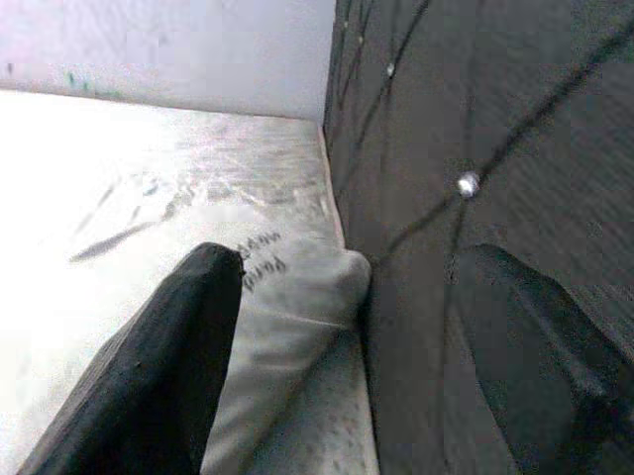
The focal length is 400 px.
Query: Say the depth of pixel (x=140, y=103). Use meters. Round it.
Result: 1.28 m
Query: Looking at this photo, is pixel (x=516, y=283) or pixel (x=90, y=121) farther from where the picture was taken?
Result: pixel (x=90, y=121)
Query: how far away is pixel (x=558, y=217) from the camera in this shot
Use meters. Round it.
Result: 0.20 m
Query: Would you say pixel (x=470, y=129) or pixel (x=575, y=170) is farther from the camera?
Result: pixel (x=470, y=129)
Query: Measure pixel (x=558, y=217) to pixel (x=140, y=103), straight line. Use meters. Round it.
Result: 1.34 m
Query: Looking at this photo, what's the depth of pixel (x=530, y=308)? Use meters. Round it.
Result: 0.07 m
